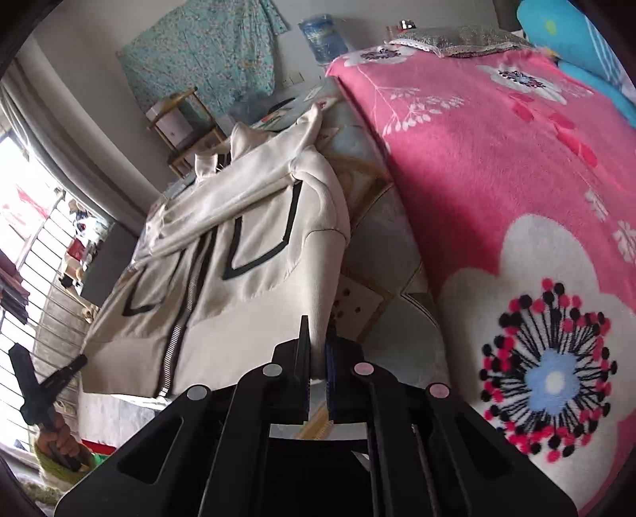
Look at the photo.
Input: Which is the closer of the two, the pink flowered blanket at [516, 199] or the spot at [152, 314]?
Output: The pink flowered blanket at [516, 199].
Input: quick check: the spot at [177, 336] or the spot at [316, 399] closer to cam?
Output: The spot at [316, 399].
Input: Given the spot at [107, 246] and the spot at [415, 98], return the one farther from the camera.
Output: The spot at [107, 246].
